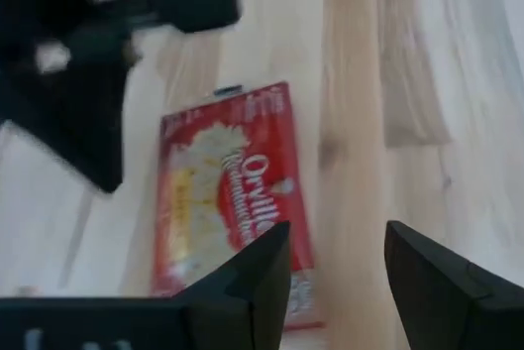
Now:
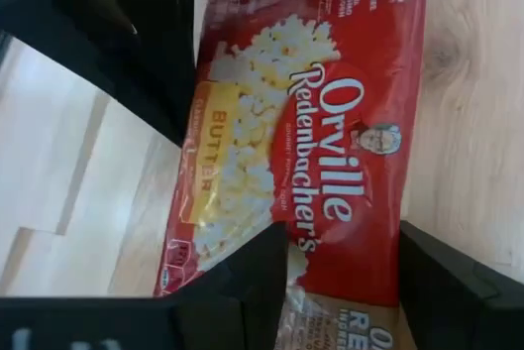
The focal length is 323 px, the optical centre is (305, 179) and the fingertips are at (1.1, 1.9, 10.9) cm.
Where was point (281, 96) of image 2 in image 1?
[218, 171]
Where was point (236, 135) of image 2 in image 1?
[193, 199]
